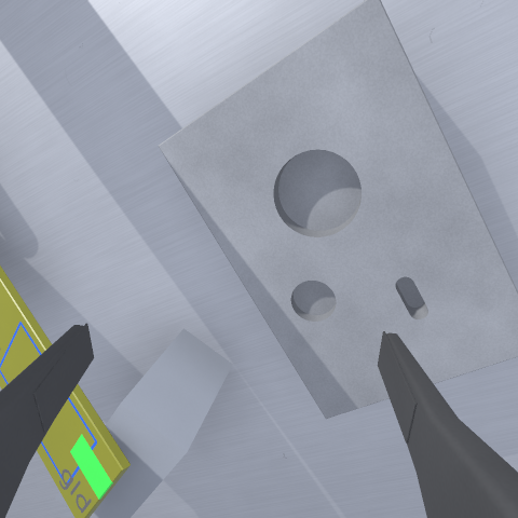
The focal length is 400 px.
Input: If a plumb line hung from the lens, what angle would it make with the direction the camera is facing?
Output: 23 deg
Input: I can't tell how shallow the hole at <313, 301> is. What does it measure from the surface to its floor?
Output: 0.6 centimeters
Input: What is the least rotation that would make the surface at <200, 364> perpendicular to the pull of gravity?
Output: 90 deg
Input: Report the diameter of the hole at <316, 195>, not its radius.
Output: 3.5 centimeters
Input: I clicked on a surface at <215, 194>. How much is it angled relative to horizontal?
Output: 0 deg
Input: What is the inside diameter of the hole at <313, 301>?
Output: 1.9 centimeters
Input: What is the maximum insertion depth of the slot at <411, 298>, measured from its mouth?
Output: 1.1 centimeters
